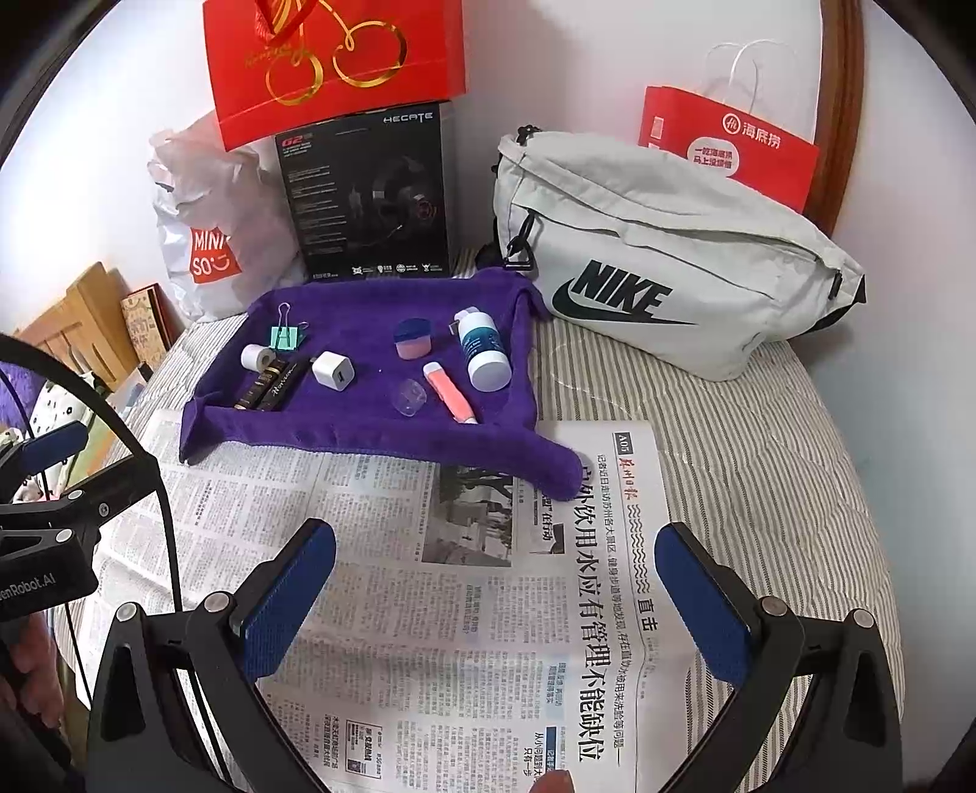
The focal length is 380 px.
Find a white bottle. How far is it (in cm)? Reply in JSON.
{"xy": [489, 370], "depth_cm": 30.9}
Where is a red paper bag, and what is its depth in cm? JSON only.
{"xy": [717, 136], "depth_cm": 27.9}
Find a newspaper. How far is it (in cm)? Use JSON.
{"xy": [493, 634], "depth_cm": 20.2}
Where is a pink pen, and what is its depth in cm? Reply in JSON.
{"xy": [442, 383], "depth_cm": 31.9}
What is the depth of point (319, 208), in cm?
38.2
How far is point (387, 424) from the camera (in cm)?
26.6
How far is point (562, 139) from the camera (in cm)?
29.9
